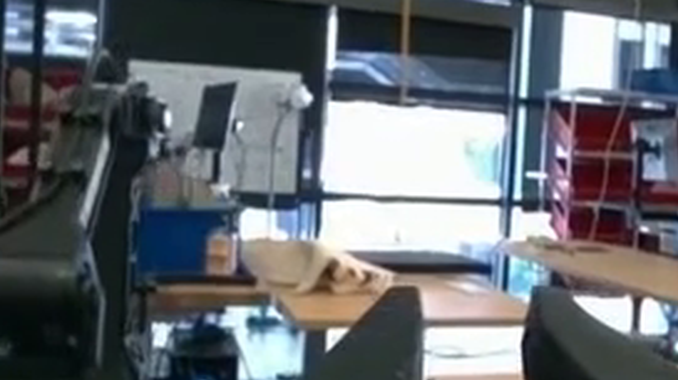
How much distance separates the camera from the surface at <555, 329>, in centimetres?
8.9 centimetres
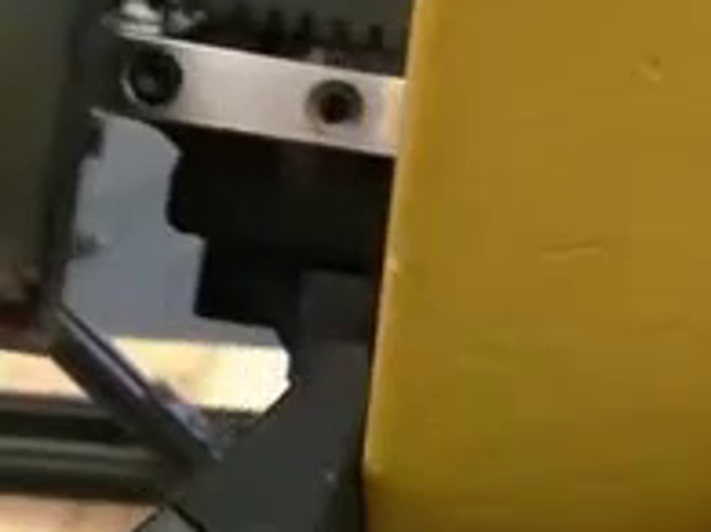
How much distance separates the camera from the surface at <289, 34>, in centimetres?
15.5 centimetres
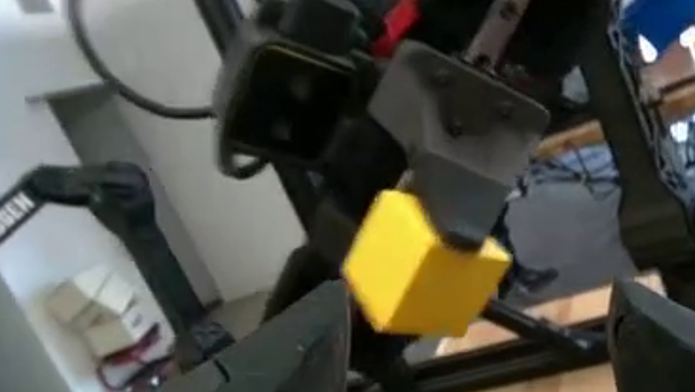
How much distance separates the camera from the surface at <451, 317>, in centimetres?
17.4 centimetres
